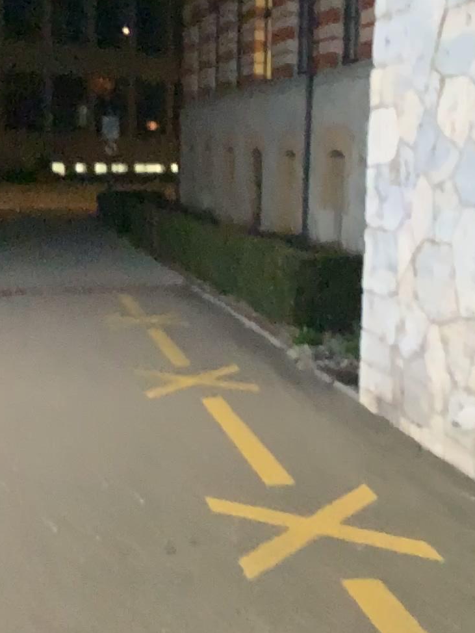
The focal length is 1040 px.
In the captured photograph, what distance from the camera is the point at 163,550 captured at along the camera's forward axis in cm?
428

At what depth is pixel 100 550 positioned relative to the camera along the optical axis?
4295mm

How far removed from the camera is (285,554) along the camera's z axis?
4199mm

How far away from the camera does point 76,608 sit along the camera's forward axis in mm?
3732
